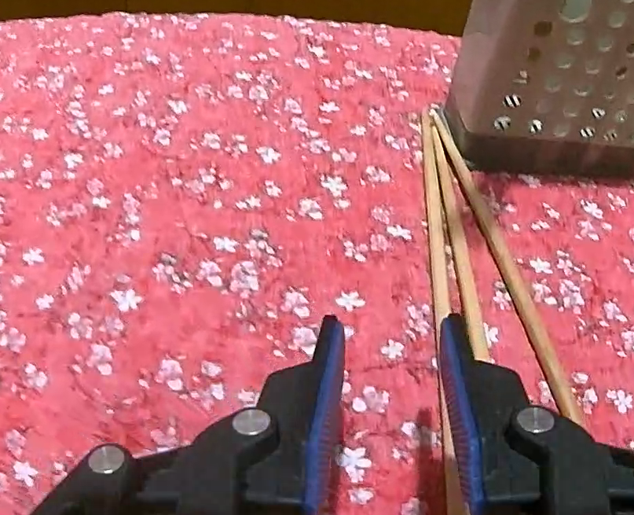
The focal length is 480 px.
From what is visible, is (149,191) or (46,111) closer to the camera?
(149,191)

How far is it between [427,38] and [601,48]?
177 mm

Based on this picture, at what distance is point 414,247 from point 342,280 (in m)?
0.038

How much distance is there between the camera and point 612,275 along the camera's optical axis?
204 millimetres

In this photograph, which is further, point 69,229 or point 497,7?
point 69,229

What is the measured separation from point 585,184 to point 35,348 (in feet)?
0.956

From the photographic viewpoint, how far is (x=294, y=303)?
190 millimetres

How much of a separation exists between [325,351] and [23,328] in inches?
5.54

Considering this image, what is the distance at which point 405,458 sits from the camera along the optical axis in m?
0.153

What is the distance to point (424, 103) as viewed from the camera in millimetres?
281

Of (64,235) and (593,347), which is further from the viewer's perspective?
(64,235)

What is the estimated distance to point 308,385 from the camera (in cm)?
9.7

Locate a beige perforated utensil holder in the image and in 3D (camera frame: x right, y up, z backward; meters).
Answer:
(591, 45), at (0.126, 0.098, -0.182)

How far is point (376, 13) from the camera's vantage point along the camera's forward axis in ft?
4.165

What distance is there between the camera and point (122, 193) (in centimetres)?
22.1

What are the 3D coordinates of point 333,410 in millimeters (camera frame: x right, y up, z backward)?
(3, -32, -99)

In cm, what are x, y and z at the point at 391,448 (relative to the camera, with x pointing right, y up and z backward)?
(2.4, -6.6, -15.6)

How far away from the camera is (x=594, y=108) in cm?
21.9
